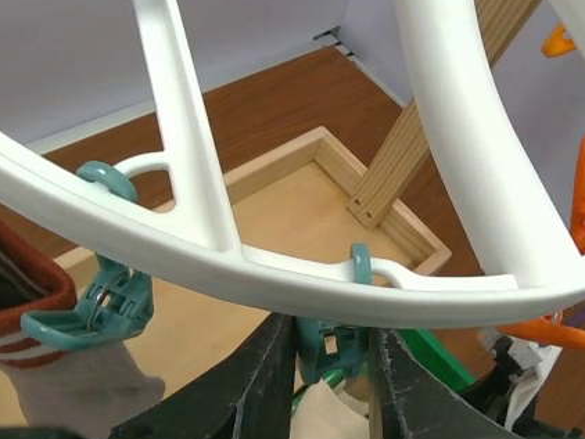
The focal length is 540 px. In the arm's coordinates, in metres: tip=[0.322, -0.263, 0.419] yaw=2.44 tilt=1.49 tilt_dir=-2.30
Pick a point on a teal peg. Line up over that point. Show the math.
Teal peg: pixel (332, 344)
Where the gripper would land: (331, 320)
Error right in the picture ≈ -0.001 m
Error up in the picture ≈ -0.009 m
Picture right, in the arm's axes = (cos(yaw), sin(yaw)) = (cos(2.44), sin(2.44)) = (-0.764, 0.645)
Picture up, in the arm's axes = (-sin(yaw), cos(yaw)) = (-0.645, -0.764)
Move = error right × picture right + error up × picture up = -0.001 × (-0.764, 0.645) + (-0.009) × (-0.645, -0.764) = (0.007, 0.006) m
Target = tip + move = (0.322, -0.263) + (0.007, 0.006) = (0.329, -0.257) m
Length of the move = √(0.007² + 0.006²) = 0.009 m
Already lined up (within 0.02 m)? 0.009 < 0.02, so yes
